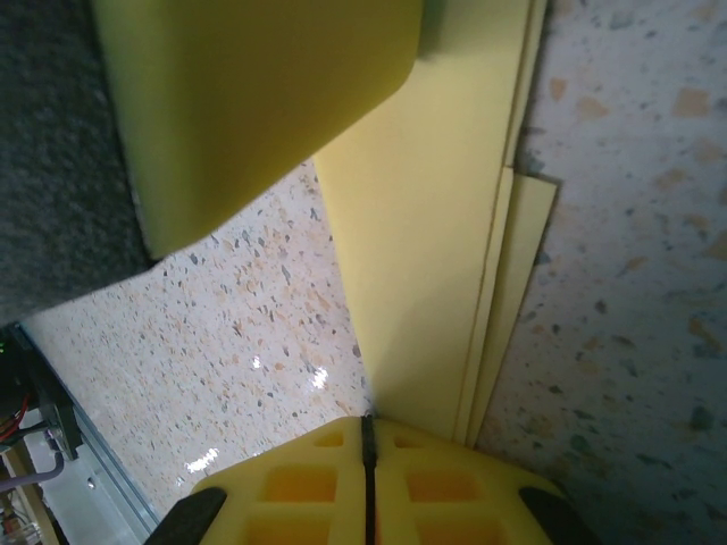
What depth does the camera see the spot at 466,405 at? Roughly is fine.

7 cm

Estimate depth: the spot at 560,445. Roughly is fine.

7 cm

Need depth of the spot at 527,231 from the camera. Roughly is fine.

6 cm

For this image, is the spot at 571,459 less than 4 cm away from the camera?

no

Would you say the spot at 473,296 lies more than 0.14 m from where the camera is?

no

